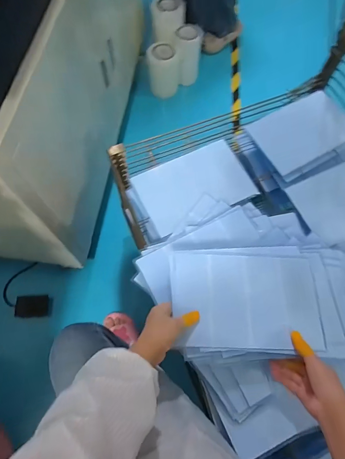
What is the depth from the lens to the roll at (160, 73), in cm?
134.1
